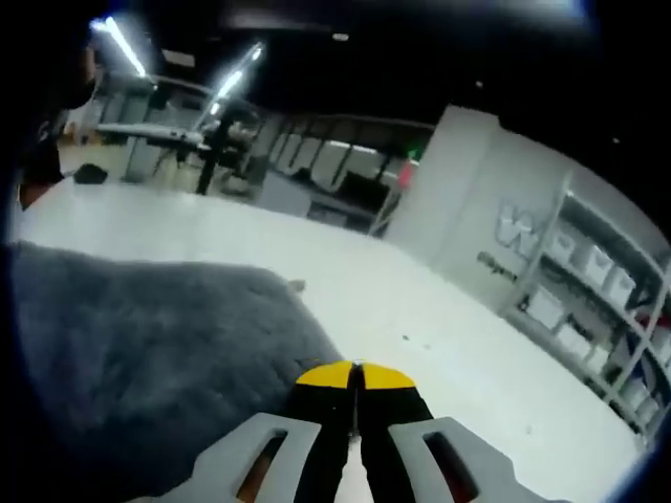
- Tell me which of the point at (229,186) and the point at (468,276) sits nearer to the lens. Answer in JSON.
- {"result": "point at (468,276)"}
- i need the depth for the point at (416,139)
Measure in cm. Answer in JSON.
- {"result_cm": 310}
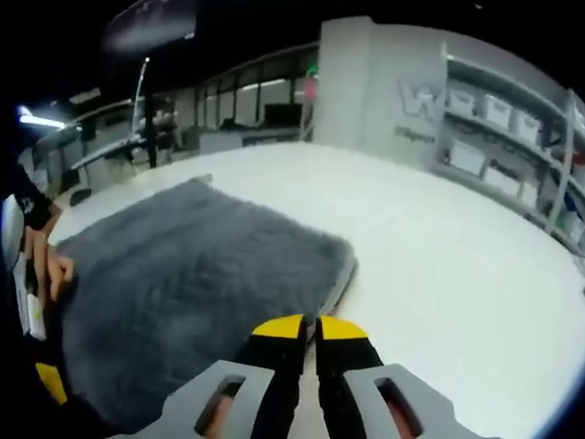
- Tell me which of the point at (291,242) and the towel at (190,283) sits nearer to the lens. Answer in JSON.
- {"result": "towel at (190,283)"}
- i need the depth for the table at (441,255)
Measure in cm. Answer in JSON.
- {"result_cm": 20}
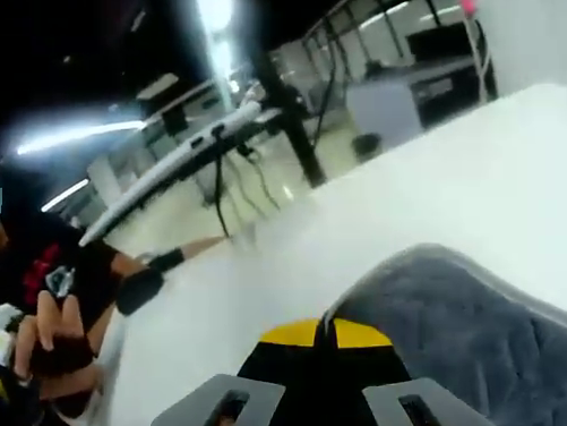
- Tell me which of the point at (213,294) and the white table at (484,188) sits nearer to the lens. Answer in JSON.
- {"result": "white table at (484,188)"}
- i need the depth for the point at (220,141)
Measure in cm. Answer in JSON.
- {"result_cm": 22}
